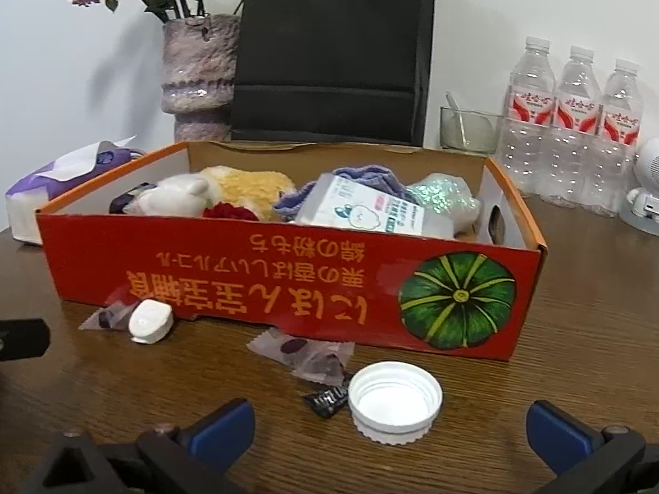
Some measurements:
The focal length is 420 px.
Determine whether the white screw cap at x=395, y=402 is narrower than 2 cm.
No.
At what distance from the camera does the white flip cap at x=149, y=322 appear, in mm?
215 mm.
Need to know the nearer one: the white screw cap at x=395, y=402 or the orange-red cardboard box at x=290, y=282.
The white screw cap.
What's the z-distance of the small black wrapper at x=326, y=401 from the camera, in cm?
18.5 cm.
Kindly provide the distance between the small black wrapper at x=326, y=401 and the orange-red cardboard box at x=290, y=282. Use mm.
67 mm.
